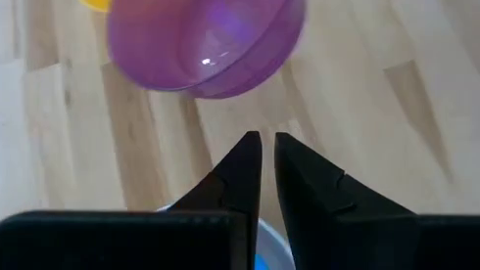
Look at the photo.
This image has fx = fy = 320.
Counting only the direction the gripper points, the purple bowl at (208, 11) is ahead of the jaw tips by 0.11m.
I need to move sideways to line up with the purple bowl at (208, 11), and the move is 0.03m left.
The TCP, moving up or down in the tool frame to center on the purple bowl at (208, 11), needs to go 0.04m up.
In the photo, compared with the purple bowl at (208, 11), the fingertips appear lower.
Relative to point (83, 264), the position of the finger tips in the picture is higher.
